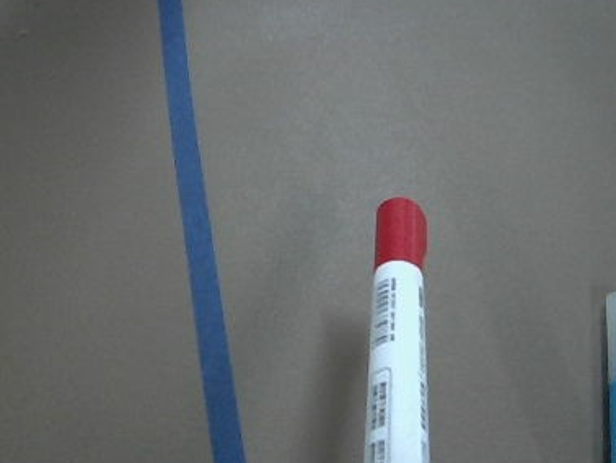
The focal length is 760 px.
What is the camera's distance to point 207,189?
0.294 metres

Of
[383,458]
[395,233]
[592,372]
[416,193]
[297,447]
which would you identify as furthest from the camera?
[416,193]

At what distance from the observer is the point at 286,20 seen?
13.38 inches

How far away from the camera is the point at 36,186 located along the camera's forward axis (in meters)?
0.286

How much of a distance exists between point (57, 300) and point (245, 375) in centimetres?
7.0

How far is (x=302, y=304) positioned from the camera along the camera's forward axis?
27.6 cm

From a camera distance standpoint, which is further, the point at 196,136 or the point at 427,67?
the point at 427,67

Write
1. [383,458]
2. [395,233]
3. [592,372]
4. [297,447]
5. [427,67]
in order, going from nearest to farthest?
[383,458], [395,233], [297,447], [592,372], [427,67]

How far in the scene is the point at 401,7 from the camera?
35.3 cm

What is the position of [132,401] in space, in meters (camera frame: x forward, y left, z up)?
(0.253, 0.057, -0.056)

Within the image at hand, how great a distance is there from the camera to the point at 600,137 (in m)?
0.331

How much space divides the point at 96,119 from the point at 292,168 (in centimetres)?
8.0

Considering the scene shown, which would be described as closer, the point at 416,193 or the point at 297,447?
the point at 297,447

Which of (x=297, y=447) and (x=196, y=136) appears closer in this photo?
(x=297, y=447)

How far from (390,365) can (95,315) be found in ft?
0.391

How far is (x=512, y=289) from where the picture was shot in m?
0.289

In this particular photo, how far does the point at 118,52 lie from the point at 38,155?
0.191 ft

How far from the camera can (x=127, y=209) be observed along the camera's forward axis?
0.286 m

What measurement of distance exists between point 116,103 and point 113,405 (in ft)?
0.401

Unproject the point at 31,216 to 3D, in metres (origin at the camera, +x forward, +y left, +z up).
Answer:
(0.280, 0.100, 0.006)

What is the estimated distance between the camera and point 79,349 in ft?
0.849

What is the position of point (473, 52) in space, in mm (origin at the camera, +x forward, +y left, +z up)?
(345, -77, 83)

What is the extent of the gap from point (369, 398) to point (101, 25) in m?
0.214
